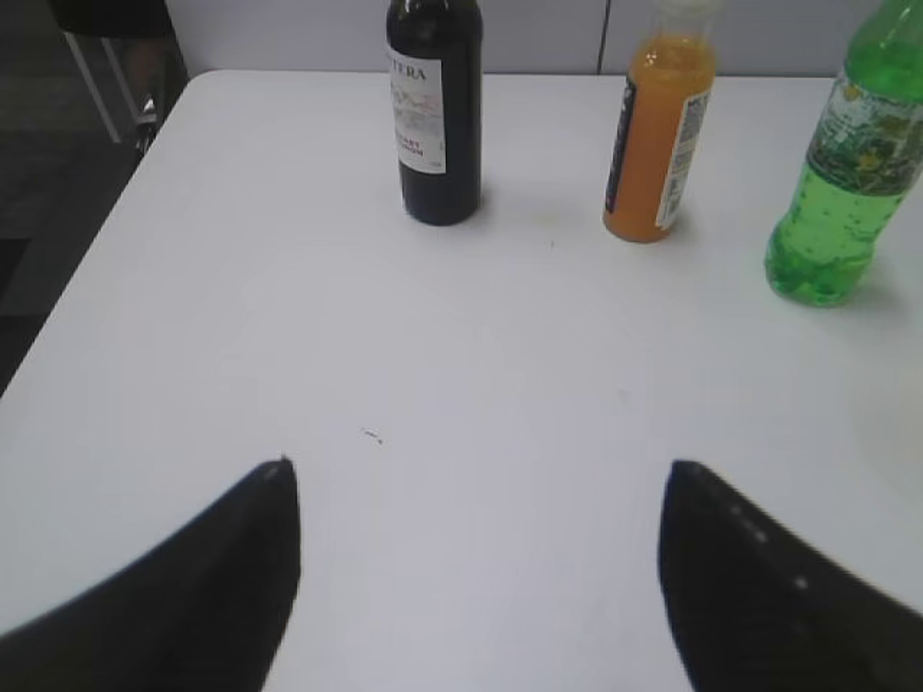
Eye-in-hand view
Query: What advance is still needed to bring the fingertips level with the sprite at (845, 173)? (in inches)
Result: About 10.8 in.
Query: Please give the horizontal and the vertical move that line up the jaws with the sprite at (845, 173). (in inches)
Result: 7.6 in right and 0.7 in up.
